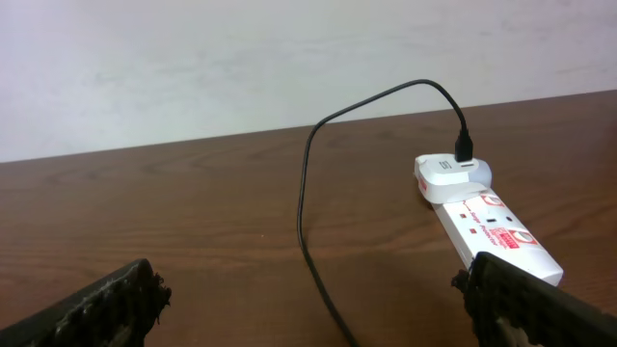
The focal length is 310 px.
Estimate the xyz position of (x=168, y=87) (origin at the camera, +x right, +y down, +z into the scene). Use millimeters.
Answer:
(-260, -160, 589)

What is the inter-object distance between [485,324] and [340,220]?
280 millimetres

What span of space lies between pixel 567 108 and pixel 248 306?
0.58 m

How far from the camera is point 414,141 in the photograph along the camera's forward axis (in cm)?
49.5

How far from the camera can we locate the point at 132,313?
0.251 feet

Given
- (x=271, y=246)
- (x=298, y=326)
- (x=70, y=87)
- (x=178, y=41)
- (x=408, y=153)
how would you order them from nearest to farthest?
(x=298, y=326)
(x=271, y=246)
(x=408, y=153)
(x=178, y=41)
(x=70, y=87)

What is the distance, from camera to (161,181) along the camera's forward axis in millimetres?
520

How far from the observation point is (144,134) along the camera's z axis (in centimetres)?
64.5

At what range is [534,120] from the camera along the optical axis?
0.49m

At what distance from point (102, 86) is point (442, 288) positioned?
658mm

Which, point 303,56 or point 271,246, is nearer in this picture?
point 271,246

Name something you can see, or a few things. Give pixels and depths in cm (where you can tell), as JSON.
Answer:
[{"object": "black plug", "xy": [466, 149], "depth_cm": 33.4}, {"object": "socket", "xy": [492, 226], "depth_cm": 29.6}, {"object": "cable", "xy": [302, 193]}, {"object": "white adapter", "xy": [448, 178], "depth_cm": 32.4}, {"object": "pale wall", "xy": [288, 58], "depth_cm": 55.1}]

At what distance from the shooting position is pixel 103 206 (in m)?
0.48

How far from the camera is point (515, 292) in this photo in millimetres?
74

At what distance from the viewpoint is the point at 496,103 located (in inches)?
22.53

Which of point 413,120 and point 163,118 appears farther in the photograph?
point 163,118

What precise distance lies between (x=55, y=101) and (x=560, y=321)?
2.614 feet

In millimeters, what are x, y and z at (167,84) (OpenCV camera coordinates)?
(-261, -165, 586)
